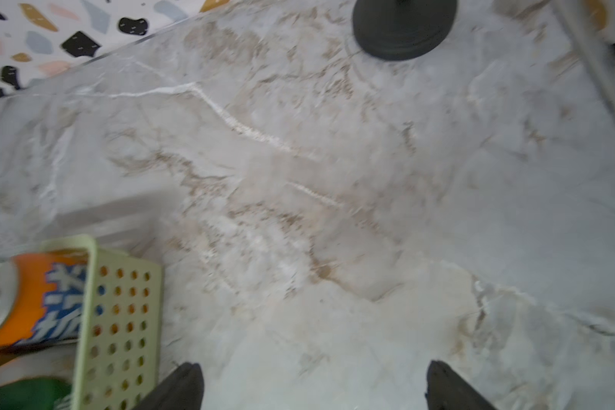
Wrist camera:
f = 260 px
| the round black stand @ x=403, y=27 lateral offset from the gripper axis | Right 9.1 centimetres |
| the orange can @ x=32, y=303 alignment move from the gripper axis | Left 19.7 centimetres, down 3.5 centimetres |
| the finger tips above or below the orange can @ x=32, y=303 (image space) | Below |
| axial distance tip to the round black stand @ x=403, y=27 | 27.3 centimetres |
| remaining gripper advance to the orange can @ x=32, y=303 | 7.4 centimetres |
